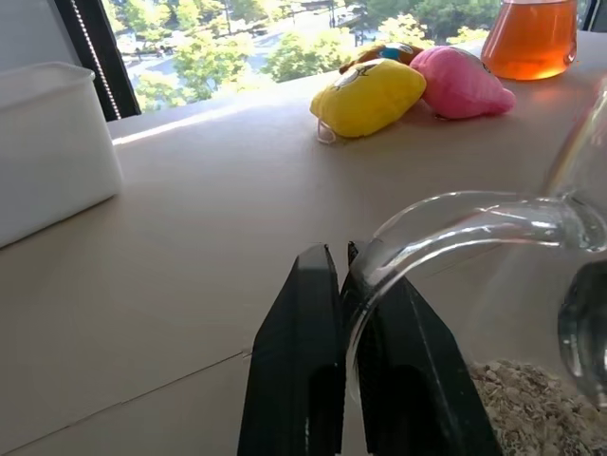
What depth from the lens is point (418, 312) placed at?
0.070m

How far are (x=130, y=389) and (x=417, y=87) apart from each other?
30.2 centimetres

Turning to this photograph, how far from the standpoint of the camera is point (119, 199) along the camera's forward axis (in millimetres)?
302

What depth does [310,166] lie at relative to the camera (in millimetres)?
309

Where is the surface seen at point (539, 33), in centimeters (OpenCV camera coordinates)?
(24.2, -20.0, 39.3)

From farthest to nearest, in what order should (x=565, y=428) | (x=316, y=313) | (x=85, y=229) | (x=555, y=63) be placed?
(x=555, y=63)
(x=85, y=229)
(x=565, y=428)
(x=316, y=313)

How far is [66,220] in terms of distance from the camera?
0.921ft

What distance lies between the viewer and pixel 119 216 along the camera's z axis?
28.2 cm

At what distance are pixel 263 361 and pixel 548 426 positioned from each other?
98 millimetres

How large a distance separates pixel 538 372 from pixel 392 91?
0.253m

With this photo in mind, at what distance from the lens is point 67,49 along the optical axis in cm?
58.6

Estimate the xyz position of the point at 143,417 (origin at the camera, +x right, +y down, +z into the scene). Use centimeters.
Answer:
(-6.7, 7.8, 15.4)

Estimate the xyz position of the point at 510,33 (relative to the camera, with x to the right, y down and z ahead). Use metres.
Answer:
(0.219, -0.206, 0.405)

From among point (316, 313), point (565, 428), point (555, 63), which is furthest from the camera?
point (555, 63)

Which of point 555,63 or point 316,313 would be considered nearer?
point 316,313

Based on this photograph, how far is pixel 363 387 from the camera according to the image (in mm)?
73

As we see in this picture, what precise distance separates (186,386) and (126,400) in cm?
2.5

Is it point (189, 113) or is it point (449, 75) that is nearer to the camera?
point (449, 75)

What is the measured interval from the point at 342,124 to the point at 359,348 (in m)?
0.272

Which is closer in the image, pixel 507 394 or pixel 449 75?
pixel 507 394

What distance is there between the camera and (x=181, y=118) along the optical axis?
0.429 metres

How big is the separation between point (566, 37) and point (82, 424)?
0.521 meters

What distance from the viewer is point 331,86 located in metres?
0.334
